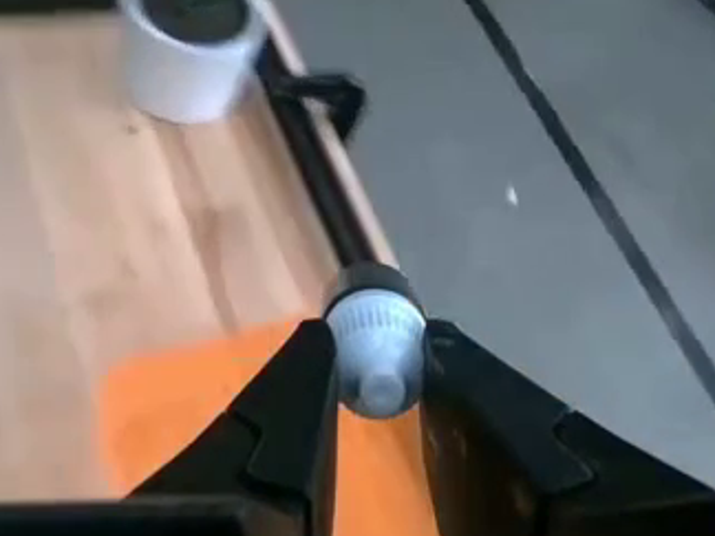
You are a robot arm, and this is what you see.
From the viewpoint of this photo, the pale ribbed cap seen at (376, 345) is 0.3 feet away.
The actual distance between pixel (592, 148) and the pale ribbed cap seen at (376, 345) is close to 6.6 feet.
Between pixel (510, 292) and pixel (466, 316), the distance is 0.5 feet.
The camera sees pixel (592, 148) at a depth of 6.5 feet.
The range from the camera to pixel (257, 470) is 0.2 feet.
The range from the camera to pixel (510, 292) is 5.3 feet.
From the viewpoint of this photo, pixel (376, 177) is 5.4 feet away.
